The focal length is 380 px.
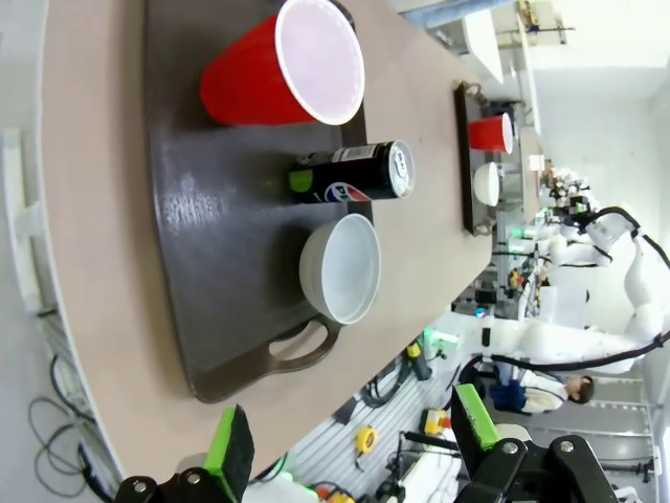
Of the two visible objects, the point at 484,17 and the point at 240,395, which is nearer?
the point at 240,395

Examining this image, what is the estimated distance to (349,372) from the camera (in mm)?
507

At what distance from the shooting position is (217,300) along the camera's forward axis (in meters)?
0.319

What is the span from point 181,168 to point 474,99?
0.851m

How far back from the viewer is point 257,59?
22.0 centimetres

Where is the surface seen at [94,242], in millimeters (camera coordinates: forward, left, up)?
(223, 156, 11)

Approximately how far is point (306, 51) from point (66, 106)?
0.190m

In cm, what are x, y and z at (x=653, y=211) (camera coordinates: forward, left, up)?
(305.5, -361.3, 53.6)

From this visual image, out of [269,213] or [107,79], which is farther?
[269,213]

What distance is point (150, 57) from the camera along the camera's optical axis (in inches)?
9.43

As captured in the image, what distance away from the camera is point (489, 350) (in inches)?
40.26

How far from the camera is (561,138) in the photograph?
3.576 m

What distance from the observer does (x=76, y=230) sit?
21.1cm

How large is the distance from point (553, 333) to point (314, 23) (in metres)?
0.961

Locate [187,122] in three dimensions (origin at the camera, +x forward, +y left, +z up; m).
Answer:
(0.280, 0.113, 0.111)

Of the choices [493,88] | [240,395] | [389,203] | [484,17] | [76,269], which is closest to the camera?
[76,269]

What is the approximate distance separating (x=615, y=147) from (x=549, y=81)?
41.60 inches

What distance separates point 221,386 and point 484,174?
2.720ft

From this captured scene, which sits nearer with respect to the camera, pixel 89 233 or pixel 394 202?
pixel 89 233

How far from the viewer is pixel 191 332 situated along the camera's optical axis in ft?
0.978

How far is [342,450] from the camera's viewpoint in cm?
79.0

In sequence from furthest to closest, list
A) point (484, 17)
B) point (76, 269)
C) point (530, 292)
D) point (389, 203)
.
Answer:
1. point (530, 292)
2. point (484, 17)
3. point (389, 203)
4. point (76, 269)

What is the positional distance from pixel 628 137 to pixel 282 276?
449.8 cm
